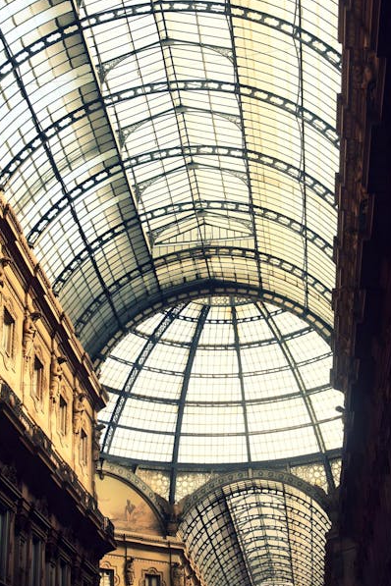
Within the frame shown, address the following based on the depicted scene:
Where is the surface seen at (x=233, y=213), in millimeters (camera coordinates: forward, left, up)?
(58534, -2441, 5134)

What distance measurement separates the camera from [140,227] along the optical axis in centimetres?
5649

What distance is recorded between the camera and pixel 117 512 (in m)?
70.0

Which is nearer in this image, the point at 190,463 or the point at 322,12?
the point at 322,12

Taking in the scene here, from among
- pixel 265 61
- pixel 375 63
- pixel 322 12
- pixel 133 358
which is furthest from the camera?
pixel 133 358

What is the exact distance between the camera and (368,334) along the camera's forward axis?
34.0 metres

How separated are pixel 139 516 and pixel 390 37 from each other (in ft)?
181

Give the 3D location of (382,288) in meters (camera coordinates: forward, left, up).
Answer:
(30.71, -6.34, 0.17)

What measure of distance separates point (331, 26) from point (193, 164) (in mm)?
20252

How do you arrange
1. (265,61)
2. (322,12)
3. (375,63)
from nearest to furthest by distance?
(375,63), (322,12), (265,61)

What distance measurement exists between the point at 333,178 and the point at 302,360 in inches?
1397

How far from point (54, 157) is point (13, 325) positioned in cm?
1217

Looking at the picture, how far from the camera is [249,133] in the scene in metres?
48.3

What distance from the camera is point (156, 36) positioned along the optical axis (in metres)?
42.7

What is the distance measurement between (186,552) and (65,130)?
3824 centimetres

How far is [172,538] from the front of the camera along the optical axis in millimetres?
68484

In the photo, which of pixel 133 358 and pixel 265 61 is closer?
pixel 265 61

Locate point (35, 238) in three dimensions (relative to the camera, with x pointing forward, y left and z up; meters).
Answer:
(47.00, 8.27, 2.85)

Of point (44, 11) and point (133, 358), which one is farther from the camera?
point (133, 358)

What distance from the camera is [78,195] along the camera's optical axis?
48.4 m

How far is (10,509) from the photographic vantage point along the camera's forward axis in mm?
32498

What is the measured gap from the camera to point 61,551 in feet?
129

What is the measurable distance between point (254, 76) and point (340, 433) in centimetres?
4056
